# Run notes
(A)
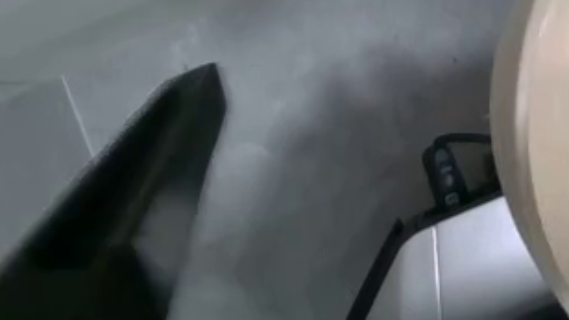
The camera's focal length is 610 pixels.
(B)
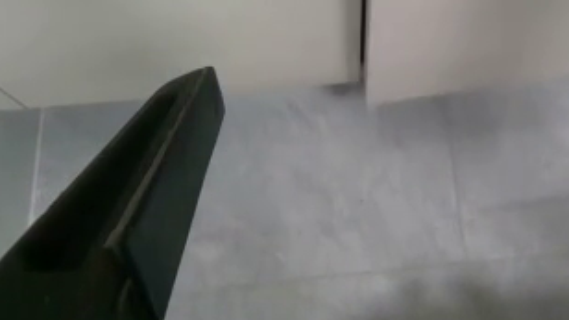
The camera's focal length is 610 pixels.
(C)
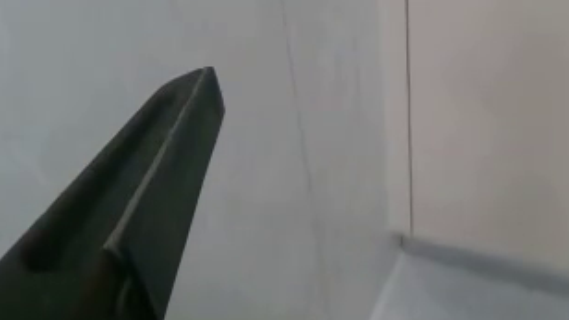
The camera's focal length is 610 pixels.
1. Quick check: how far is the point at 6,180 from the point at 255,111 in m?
0.275 m
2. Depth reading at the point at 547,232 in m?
0.811 m
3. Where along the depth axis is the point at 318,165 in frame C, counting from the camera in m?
0.699 m
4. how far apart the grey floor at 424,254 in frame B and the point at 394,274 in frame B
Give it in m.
0.050 m
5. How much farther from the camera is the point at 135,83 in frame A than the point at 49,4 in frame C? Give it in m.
0.420 m
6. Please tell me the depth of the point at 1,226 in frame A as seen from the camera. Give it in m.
0.614 m
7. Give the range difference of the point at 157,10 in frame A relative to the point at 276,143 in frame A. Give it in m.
-0.244 m
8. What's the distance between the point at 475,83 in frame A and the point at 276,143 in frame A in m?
0.248 m
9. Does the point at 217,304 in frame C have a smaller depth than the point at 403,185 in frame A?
yep
